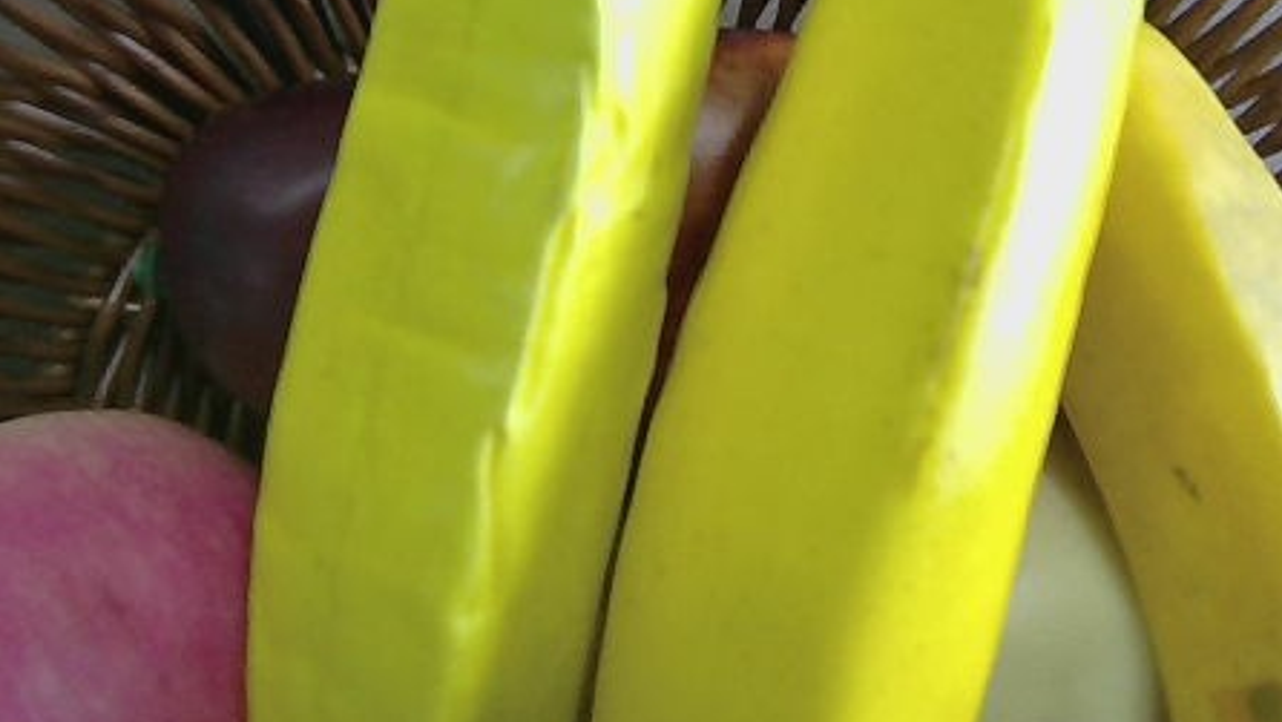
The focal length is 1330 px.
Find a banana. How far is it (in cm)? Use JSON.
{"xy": [855, 412], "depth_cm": 12.0}
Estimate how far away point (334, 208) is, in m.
0.14
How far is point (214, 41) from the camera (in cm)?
20.2
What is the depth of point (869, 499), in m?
0.12
